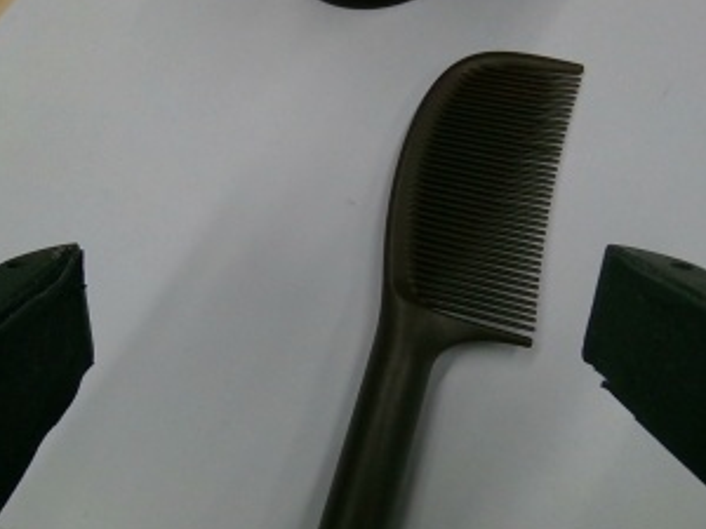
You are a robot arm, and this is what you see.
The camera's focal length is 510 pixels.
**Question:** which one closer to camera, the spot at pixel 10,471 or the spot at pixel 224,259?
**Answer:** The spot at pixel 10,471

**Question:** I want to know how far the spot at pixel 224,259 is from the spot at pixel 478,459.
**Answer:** About 10.9 cm

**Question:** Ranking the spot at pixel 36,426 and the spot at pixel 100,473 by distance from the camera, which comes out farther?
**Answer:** The spot at pixel 100,473

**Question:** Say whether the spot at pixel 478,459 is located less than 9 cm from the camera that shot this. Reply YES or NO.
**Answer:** NO

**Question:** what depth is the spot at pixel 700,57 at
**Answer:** About 18.4 cm

